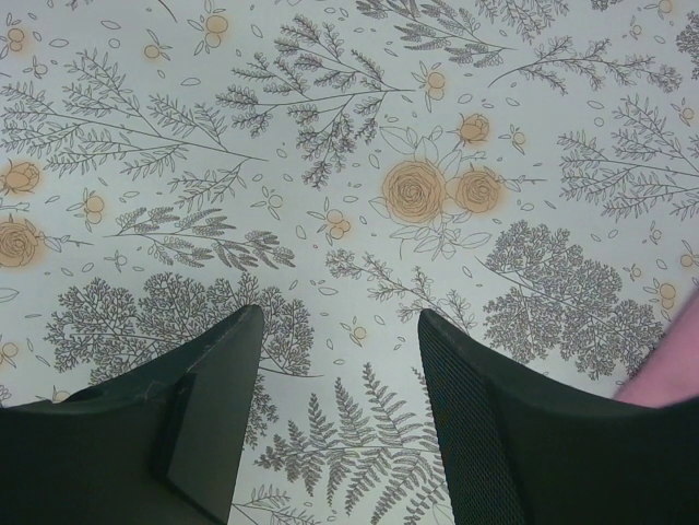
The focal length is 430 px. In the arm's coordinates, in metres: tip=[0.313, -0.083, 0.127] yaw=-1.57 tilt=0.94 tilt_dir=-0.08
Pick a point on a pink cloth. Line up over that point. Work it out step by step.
Pink cloth: pixel (668, 380)
Going straight down, the gripper lands at: (320, 306)
Gap right in the image ≈ 0.216 m
Gap up in the image ≈ -0.046 m
Image right, in the arm's axes = (cos(yaw), sin(yaw)) = (cos(-1.57), sin(-1.57)) = (0.001, -1.000)
Image up, in the arm's axes = (-sin(yaw), cos(yaw)) = (1.000, 0.001)
Move = gap right × image right + gap up × image up = 0.216 × (0.001, -1.000) + (-0.046) × (1.000, 0.001) = (-0.046, -0.216) m
New position = tip + move = (0.313, -0.083) + (-0.046, -0.216) = (0.267, -0.299) m
Length of the move = √((-0.046)² + (-0.216)²) = 0.221 m
Lined up to begin with (within 0.02 m)? 0.221 ≥ 0.02, so no
